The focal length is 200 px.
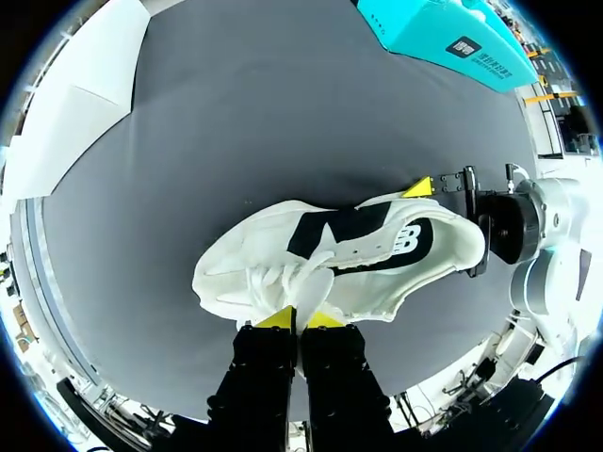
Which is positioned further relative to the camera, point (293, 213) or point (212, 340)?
point (212, 340)

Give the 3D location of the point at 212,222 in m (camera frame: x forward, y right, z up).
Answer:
(0.215, -0.101, 0.010)

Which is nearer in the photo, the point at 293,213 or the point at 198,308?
the point at 293,213

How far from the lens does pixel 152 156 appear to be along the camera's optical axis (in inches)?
7.59

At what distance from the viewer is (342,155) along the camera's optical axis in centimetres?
21.3

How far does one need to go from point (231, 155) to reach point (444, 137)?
0.981 ft

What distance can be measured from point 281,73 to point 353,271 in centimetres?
24.9

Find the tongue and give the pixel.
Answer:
(308,283)

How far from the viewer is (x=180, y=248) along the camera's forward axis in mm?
217

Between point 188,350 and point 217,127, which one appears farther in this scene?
point 188,350

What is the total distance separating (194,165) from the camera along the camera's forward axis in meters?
0.201

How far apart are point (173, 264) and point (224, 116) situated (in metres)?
0.195

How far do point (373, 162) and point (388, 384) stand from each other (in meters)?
0.426

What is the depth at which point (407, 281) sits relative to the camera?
0.172 meters

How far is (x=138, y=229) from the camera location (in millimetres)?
207

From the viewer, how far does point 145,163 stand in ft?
0.634

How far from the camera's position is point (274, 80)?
190mm

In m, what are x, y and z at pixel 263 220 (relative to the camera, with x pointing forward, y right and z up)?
(0.196, -0.036, 0.010)
